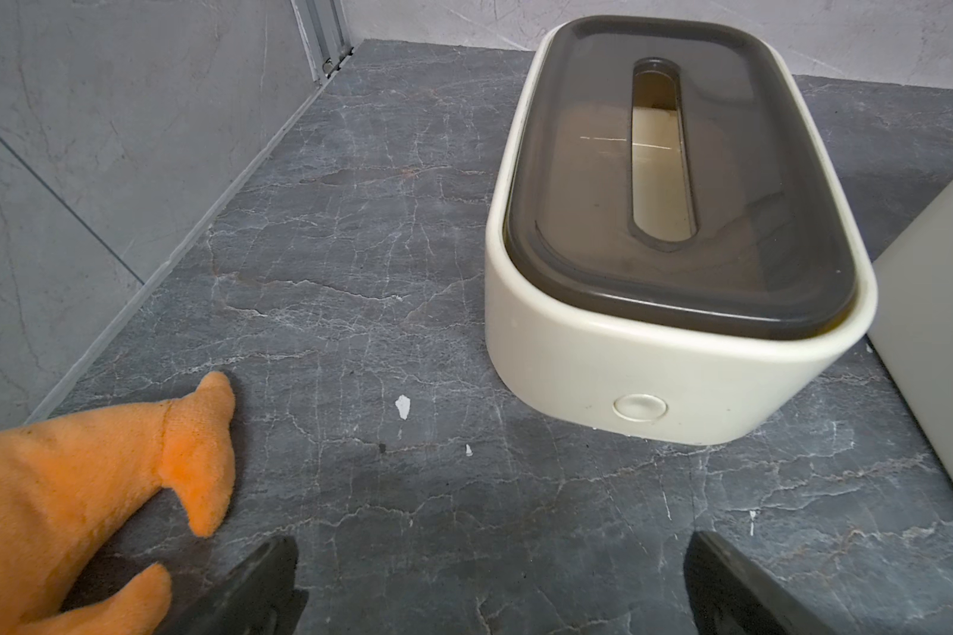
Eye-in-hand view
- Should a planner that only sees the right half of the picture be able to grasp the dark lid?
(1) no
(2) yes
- (2)
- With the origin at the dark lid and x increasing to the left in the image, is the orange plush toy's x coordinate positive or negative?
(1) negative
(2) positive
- (2)
